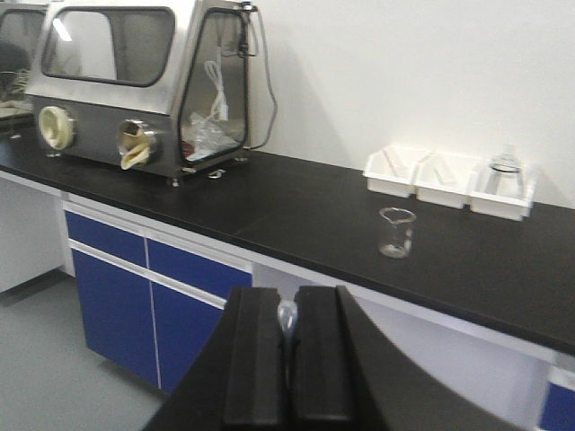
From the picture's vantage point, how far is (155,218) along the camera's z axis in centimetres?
122.9

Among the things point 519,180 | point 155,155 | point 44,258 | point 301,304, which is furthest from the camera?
point 44,258

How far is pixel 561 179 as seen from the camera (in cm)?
134.7

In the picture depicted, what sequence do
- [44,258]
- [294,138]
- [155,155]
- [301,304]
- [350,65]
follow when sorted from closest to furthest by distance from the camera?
[301,304] → [155,155] → [350,65] → [294,138] → [44,258]

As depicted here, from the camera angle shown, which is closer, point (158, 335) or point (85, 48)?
point (158, 335)

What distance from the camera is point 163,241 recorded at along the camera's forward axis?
1.255 metres

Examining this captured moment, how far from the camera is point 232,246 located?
1093mm

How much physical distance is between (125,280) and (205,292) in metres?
0.354

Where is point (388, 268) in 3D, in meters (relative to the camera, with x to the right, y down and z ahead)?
(0.221, 0.144, 0.963)

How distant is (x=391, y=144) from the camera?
5.179 ft

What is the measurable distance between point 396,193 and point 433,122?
29.1cm

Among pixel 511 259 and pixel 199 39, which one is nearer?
pixel 511 259

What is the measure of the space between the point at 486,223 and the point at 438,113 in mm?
429

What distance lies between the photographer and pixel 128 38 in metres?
1.562

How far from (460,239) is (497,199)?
21.8cm

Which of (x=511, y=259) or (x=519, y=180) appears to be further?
(x=519, y=180)

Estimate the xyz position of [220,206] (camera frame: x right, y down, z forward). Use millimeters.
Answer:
(-192, 14, 1281)

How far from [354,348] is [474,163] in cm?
149.4

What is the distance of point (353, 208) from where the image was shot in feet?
4.241

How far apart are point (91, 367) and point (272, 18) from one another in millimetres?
1525

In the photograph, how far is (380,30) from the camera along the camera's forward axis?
1.481 m

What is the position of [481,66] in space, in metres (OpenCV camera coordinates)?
(0.594, -0.414, 1.364)

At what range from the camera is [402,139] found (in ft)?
5.100
